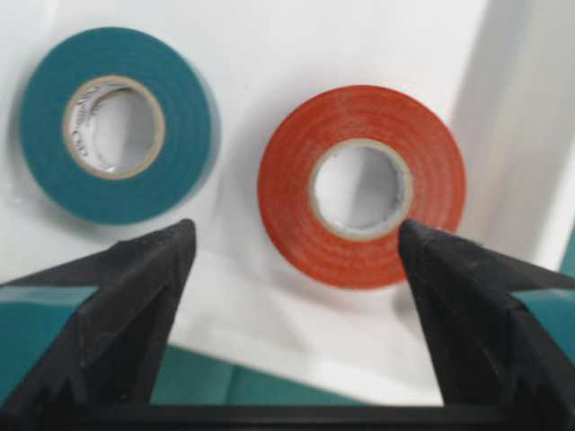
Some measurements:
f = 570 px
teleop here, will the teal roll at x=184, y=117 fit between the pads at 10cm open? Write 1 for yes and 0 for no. 1
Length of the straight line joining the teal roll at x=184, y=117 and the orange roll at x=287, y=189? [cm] 4.5
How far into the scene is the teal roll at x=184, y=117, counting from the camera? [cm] 20.5
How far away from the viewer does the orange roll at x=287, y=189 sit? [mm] 202
